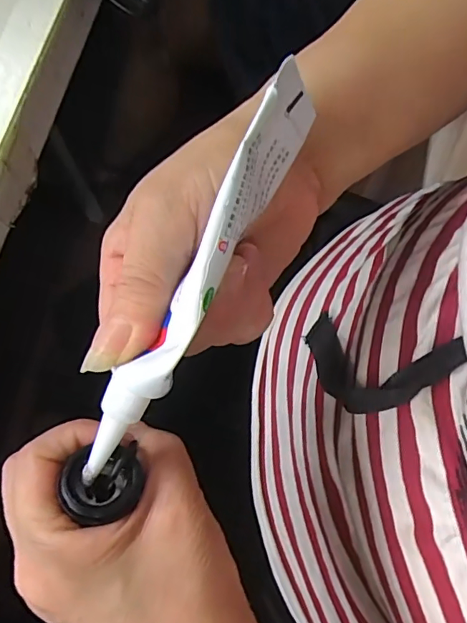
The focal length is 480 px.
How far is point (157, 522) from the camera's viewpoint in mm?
167

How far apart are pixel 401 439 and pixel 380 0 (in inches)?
8.29

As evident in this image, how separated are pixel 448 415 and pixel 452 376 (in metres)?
0.017

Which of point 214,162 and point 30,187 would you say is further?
point 30,187

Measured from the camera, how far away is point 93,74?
0.631 meters

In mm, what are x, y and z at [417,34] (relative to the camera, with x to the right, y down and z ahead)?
(86, -129, 222)

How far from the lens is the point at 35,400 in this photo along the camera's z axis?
86.0 cm

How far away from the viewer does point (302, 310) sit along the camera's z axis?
331 mm

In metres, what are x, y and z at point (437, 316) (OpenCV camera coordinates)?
(0.095, 0.002, 0.223)

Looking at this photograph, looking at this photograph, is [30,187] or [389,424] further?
[30,187]

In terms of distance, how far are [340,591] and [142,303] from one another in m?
0.213

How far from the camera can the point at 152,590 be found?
0.516 feet

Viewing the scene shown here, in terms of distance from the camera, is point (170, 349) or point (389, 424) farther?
point (389, 424)

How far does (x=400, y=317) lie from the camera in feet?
0.774

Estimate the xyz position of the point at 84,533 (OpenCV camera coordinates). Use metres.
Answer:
(-0.049, 0.073, 0.159)

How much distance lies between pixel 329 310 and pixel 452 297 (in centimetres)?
9.5

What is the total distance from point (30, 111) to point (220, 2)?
1.201 feet

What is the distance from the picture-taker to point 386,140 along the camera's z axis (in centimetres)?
21.7

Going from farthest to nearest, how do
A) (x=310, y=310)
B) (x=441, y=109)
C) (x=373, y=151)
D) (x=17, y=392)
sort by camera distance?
(x=17, y=392)
(x=310, y=310)
(x=441, y=109)
(x=373, y=151)

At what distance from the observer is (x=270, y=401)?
325mm

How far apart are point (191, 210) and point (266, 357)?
0.194m

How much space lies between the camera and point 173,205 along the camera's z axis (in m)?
0.157

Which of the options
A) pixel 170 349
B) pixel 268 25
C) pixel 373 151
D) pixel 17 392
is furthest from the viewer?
pixel 17 392
